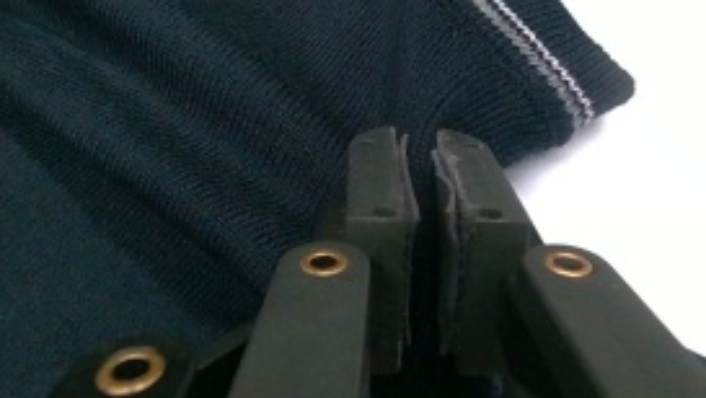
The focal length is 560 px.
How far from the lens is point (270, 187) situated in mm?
137

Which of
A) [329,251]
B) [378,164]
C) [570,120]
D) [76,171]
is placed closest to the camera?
[329,251]

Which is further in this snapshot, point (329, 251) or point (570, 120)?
point (570, 120)

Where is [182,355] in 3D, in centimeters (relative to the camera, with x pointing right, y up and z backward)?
(-1.8, -1.7, -6.2)

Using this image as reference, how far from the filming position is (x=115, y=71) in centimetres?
16.3

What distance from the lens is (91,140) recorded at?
0.506 ft

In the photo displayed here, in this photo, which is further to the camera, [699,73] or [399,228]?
[699,73]

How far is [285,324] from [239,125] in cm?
9.1

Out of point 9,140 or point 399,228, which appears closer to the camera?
point 399,228

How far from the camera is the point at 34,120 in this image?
16.2cm

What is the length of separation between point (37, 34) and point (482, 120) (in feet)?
0.451

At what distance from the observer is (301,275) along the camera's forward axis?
0.232 feet

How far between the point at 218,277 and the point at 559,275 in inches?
3.45

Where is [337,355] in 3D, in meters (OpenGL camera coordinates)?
(-0.002, -0.016, -0.058)

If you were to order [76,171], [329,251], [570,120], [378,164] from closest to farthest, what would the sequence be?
[329,251] < [378,164] < [570,120] < [76,171]

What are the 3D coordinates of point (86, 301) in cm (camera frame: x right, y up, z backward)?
(-6.4, -2.4, -13.7)

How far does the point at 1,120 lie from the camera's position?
0.165 m

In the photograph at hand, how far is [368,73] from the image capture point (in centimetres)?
15.1

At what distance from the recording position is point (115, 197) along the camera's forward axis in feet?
0.494

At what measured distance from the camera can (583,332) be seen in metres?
0.060

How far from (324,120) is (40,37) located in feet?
0.318

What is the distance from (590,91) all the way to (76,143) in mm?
136

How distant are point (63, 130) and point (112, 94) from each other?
16 millimetres
